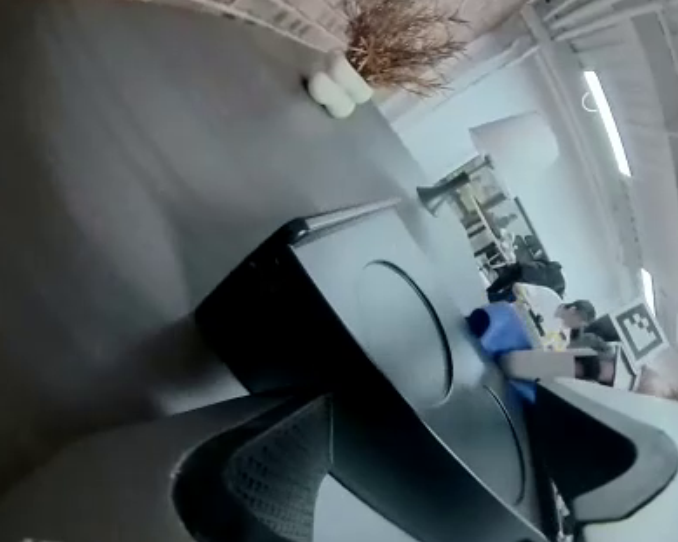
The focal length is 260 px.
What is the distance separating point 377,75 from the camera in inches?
14.42

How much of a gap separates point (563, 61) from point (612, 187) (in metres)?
1.830

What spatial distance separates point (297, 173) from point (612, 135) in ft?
9.764

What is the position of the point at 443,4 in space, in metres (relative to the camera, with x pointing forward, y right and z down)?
(0.849, 0.392, -1.304)

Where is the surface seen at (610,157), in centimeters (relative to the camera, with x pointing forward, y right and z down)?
(195.3, 331.0, -143.8)

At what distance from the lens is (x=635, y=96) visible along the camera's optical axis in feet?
3.642

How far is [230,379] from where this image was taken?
13.9 cm

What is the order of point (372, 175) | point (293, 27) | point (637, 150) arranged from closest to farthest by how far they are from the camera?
point (372, 175) → point (293, 27) → point (637, 150)

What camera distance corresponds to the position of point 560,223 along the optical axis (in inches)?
118.70

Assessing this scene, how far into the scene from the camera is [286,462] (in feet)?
0.281

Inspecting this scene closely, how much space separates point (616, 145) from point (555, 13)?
150.1 centimetres

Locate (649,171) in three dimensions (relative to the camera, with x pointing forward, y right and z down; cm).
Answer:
(139.6, 319.3, -104.5)

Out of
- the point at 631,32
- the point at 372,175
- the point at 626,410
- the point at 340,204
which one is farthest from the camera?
the point at 631,32

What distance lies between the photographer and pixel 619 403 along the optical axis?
1.95 inches

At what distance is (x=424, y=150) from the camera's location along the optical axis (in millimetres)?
3168

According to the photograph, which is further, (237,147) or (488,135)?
(488,135)

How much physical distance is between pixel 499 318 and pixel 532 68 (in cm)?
385.9

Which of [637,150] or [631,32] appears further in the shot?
[637,150]

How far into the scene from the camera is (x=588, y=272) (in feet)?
10.361

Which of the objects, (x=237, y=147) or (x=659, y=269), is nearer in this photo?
(x=237, y=147)

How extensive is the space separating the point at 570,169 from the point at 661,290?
240.8 centimetres

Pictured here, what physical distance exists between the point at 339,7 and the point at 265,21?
10.18 inches

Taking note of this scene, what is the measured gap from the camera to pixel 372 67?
35.1 cm
